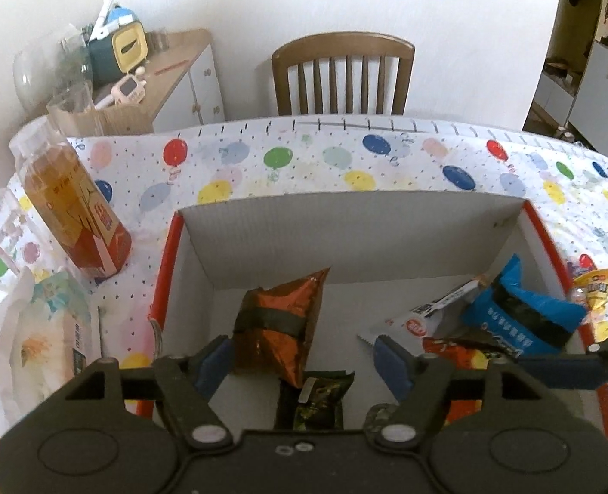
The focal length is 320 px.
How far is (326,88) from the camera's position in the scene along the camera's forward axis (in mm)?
892

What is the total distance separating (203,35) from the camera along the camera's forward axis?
81.5 cm

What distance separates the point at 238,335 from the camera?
0.21 metres

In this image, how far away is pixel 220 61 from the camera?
0.92 metres

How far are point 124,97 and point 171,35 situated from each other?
0.54 metres

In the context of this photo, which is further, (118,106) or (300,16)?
(300,16)

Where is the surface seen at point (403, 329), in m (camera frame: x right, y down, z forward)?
(0.073, 0.060, 0.222)

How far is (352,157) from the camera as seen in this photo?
16.07 inches

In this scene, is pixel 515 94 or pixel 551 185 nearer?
pixel 551 185

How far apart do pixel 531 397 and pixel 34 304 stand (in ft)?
1.03

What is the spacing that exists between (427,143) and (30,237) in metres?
0.52

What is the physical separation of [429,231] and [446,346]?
0.09 m

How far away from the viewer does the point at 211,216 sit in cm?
21.8

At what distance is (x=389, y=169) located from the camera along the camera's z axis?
393 mm

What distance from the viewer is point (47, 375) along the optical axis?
15.9 cm

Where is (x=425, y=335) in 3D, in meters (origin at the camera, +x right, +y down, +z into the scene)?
(0.084, 0.060, 0.204)

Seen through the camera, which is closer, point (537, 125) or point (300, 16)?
point (300, 16)

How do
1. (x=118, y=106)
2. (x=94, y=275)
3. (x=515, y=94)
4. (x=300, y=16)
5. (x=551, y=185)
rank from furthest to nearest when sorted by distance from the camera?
(x=515, y=94) → (x=300, y=16) → (x=118, y=106) → (x=551, y=185) → (x=94, y=275)

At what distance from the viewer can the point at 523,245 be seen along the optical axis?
0.706 ft

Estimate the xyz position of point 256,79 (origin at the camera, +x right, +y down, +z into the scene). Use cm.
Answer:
(-16.2, -57.1, 98.1)

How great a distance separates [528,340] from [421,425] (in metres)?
0.16

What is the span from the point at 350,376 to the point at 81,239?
0.880 ft

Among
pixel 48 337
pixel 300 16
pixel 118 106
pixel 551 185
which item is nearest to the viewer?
pixel 48 337
